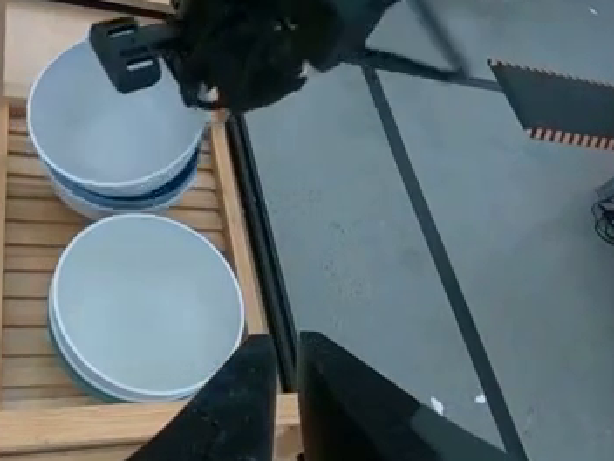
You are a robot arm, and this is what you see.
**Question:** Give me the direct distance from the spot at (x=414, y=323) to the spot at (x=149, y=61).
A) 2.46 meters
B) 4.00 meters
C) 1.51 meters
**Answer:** C) 1.51 meters

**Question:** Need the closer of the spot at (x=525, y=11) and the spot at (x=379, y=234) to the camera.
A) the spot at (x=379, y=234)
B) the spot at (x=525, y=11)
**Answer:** A) the spot at (x=379, y=234)

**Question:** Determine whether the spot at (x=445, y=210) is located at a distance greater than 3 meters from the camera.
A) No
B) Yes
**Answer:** A) No

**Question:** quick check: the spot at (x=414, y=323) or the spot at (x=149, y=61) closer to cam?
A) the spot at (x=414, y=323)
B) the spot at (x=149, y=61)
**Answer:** B) the spot at (x=149, y=61)

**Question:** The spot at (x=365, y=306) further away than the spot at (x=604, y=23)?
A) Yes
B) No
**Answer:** B) No

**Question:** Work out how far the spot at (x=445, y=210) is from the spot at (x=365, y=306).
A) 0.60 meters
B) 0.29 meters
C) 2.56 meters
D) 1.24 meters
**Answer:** A) 0.60 meters

